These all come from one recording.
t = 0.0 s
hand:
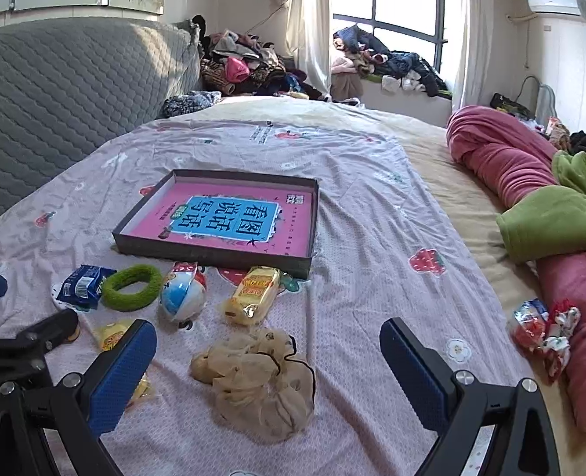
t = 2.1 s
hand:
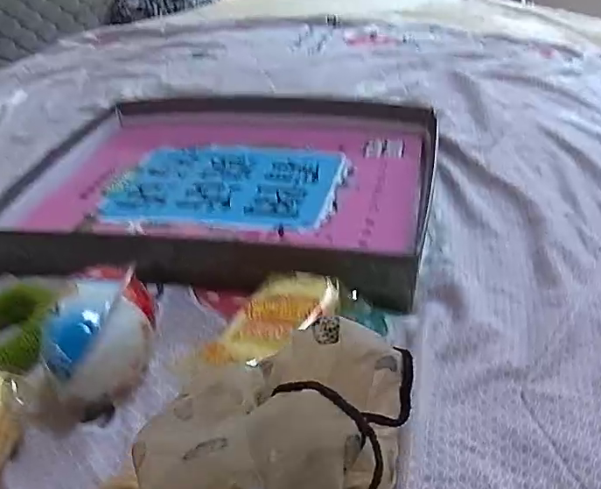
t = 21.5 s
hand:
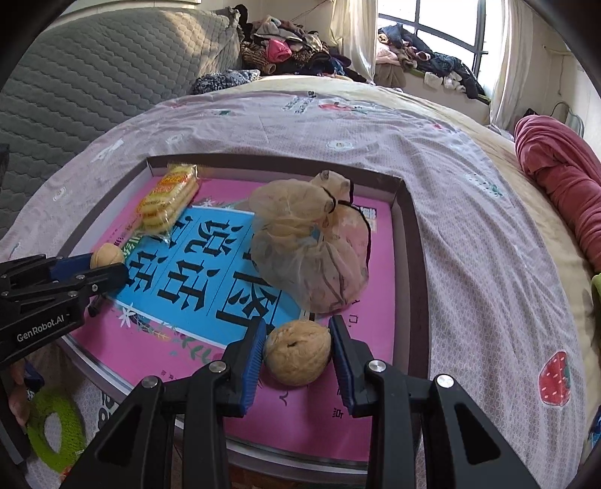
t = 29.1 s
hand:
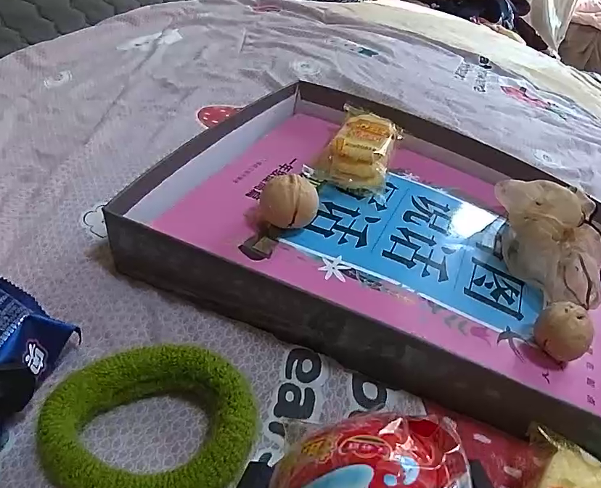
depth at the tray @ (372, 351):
182 millimetres
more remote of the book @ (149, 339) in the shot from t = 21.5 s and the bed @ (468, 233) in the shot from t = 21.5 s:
the bed
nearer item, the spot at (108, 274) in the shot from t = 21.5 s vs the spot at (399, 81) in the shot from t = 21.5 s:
the spot at (108, 274) in the shot from t = 21.5 s
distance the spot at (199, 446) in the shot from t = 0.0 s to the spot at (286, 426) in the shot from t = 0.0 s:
74 millimetres
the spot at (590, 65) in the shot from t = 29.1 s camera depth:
1998 millimetres
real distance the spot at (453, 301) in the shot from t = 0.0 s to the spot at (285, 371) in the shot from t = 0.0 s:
251 millimetres
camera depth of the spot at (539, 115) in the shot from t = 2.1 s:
501 millimetres
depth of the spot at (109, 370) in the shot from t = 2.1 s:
204 millimetres
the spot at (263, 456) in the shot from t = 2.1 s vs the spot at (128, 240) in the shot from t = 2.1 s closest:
the spot at (263, 456) in the shot from t = 2.1 s
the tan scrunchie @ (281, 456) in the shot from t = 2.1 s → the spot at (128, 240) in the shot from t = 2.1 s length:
230 millimetres
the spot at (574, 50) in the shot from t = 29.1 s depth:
1978 millimetres
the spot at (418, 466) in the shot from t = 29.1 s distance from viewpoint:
80 millimetres
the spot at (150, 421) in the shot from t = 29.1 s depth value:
156 millimetres
